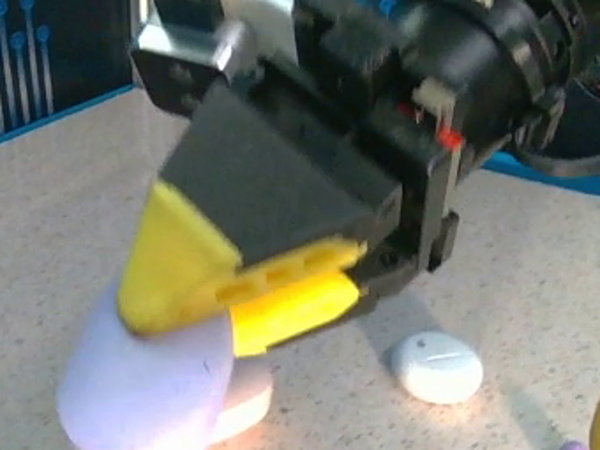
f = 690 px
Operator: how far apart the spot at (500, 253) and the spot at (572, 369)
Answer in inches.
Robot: 5.2 in.
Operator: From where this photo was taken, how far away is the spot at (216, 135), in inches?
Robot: 7.3 in.
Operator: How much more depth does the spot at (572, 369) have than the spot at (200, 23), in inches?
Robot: 7.9 in.
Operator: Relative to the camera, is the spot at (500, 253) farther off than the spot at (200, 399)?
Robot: Yes.
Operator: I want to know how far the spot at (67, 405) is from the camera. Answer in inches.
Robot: 6.9 in.
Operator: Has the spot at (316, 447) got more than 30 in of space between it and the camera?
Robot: No.
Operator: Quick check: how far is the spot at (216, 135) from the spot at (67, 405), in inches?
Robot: 3.2 in.
